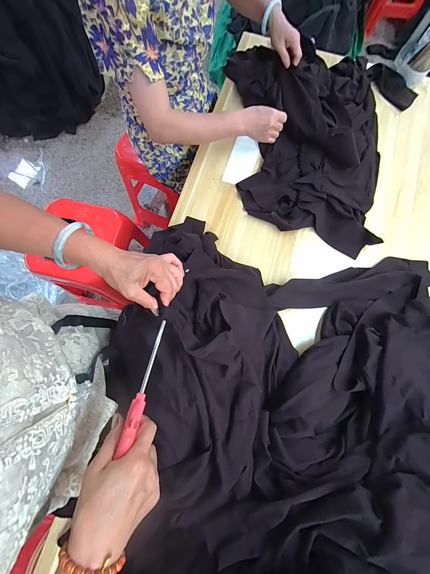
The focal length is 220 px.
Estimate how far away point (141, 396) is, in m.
0.29
